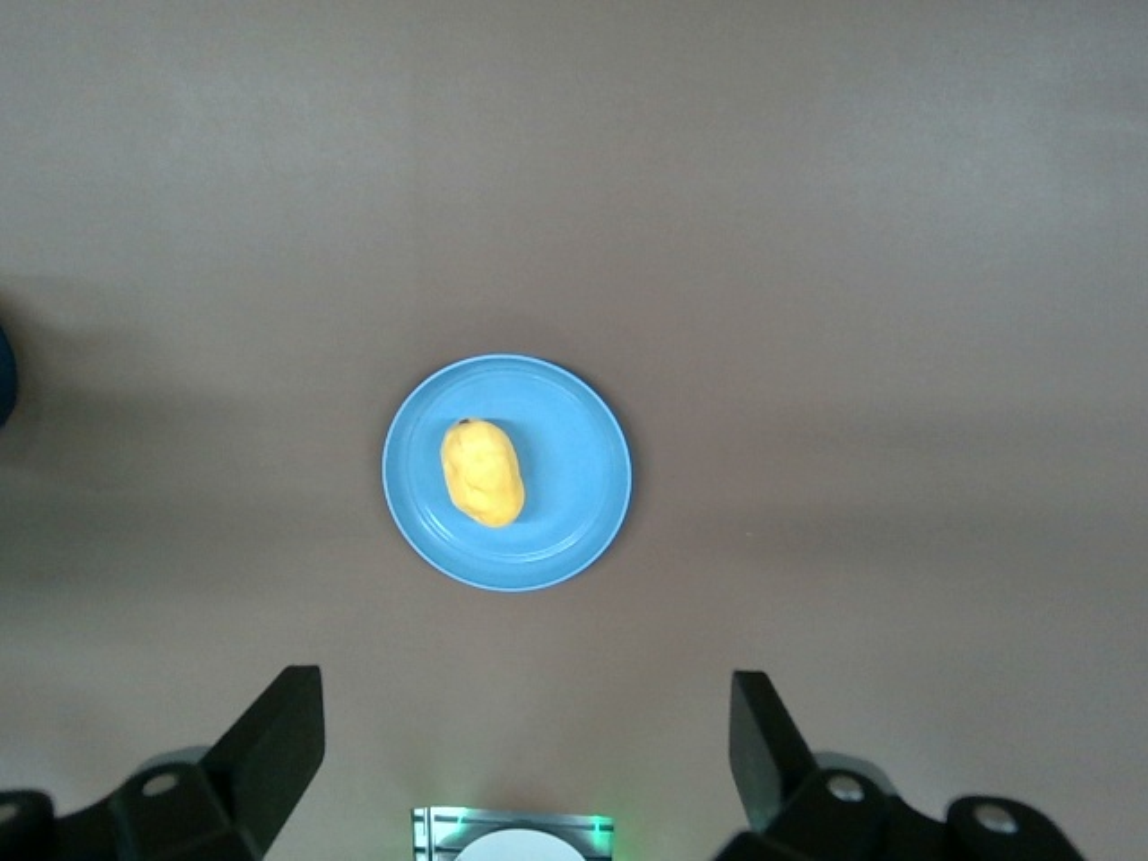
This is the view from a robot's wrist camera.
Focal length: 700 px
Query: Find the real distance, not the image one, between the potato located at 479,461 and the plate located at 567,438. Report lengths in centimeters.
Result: 8.0 cm
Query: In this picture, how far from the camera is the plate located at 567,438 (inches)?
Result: 21.9 in
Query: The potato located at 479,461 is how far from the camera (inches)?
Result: 20.1 in
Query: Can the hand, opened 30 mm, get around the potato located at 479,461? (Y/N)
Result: N
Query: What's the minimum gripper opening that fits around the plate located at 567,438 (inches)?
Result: 7.8 in
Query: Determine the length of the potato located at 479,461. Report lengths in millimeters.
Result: 86 mm
